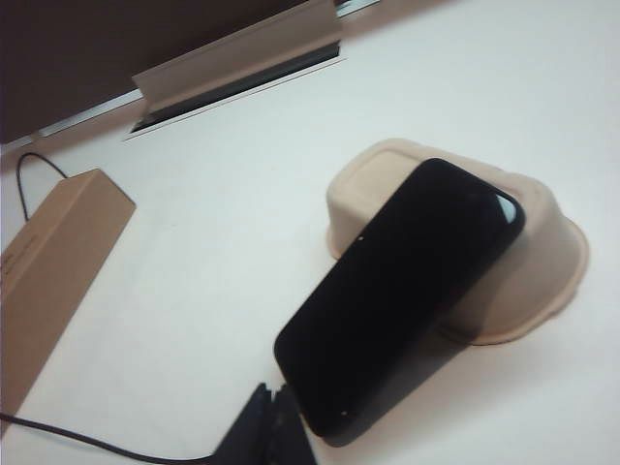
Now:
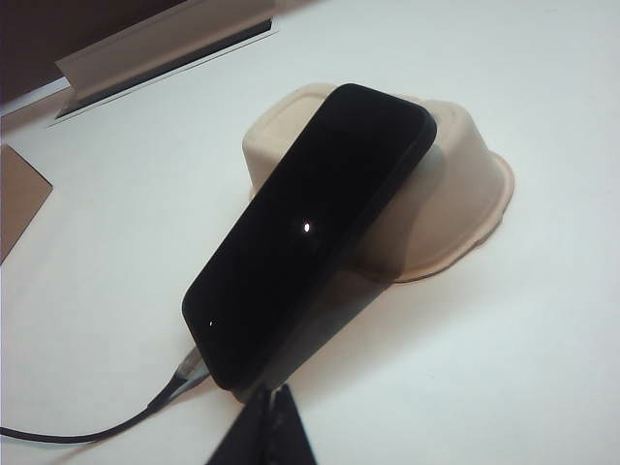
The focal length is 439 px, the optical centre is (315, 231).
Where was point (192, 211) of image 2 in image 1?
[271, 245]
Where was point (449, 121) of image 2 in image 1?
[532, 199]
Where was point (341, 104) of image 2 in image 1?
[430, 180]
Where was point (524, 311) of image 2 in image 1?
[597, 389]
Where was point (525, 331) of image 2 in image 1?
[597, 409]
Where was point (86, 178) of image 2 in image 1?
[168, 199]
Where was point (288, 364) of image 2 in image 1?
[371, 412]
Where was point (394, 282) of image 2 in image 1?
[471, 344]
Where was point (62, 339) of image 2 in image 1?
[159, 360]
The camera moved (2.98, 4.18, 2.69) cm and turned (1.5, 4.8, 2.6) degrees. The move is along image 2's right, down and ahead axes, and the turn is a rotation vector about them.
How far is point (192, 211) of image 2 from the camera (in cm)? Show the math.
Match in image 1: (271, 245)
Lens distortion: small
Without the rotation = (271, 245) rotated by (-1.5, -4.8, -2.6) degrees = (234, 260)
Parallax in y = 260 - 211 = 49 px
Pixels from centre = 260 - 231 = 29 px
Depth = (focal length · move down - pixels from centre · move ahead) / parallax = (439 · 4.18 - 29 · 2.69) / 49 = (1835.02 - 78.01) / 49 = 1757.01 / 49 = 35.9 cm
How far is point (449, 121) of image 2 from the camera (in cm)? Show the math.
Match in image 1: (532, 199)
Lens distortion: small
Without the rotation = (532, 199) rotated by (-1.5, -4.8, -2.6) degrees = (486, 203)
Parallax in y = 203 - 121 = 82 px
Pixels from centre = 203 - 231 = -28 px
Depth = (focal length · move down - pixels from centre · move ahead) / parallax = (439 · 4.18 - (-28) · 2.69) / 82 = (1835.02 - (-75.32)) / 82 = 1910.34 / 82 = 23.3 cm
